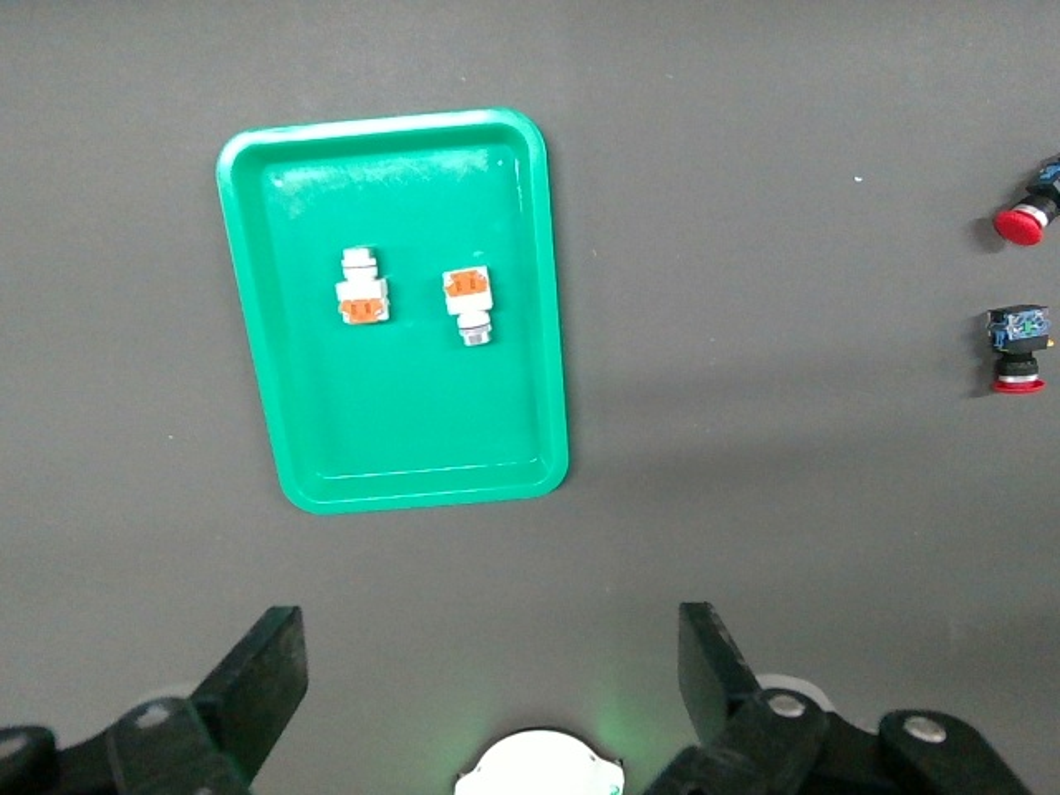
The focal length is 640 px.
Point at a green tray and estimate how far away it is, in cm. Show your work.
Location: (388, 414)
Endpoints: (377, 120), (412, 506)
Apparent size = √((412 − 377)² + (506 − 120)²) = 388 px
Actual size ≈ 33.1 cm
Depth = focal length × actual size ÷ apparent size = 640 × 33.1 ÷ 388 = 54.6 cm
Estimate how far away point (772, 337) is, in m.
0.58
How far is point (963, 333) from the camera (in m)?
0.58
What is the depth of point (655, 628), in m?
0.66
